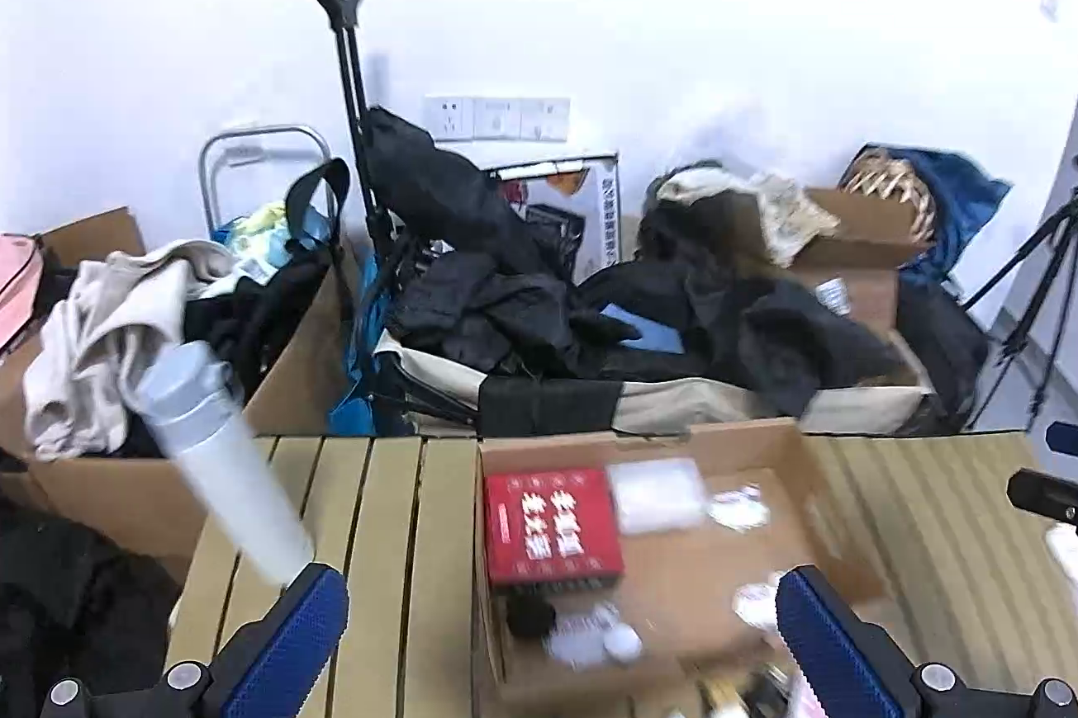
is a 6 cm opening between the fingers too small for the red box near (x=552, y=528)? Answer: yes
If the cardboard tray near (x=647, y=549) stays put, which way does the white bottle go to reach it, right or left? Answer: right
Given the red box near (x=552, y=528), is the white bottle left or right of it in the image? Answer: left
